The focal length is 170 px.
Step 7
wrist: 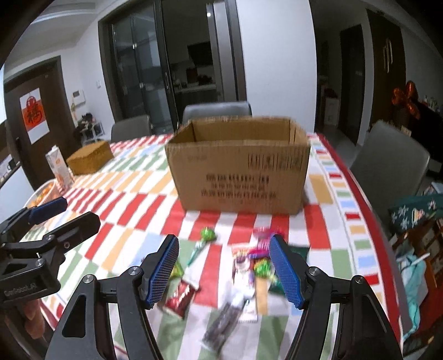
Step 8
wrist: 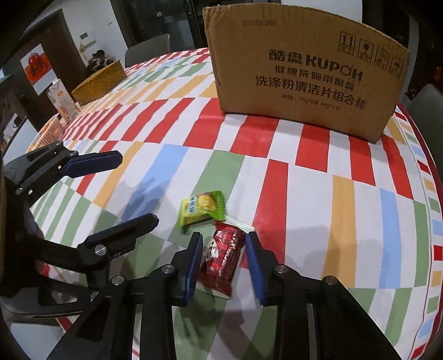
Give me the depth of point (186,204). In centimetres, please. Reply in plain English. I'd say 14.8 cm.
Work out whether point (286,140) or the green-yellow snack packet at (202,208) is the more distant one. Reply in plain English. Point (286,140), by depth.
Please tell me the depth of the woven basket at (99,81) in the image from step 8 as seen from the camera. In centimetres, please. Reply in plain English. Looks like 39.5 cm.
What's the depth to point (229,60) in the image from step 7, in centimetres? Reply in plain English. It's about 116.7 cm away.
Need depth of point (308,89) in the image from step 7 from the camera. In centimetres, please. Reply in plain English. Its depth is about 108.7 cm.
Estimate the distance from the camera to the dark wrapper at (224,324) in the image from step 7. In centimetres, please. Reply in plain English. Around 16.6 cm.
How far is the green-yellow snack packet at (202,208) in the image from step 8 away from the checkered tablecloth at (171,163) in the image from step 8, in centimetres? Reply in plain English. I'd say 8.0 cm.
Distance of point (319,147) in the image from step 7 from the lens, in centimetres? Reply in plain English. 53.0 cm from the camera.
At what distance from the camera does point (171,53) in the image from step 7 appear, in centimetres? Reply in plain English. Somewhere near 268.0 cm.
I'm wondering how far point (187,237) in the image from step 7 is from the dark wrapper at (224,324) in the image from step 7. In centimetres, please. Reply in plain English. Just about 17.2 cm.
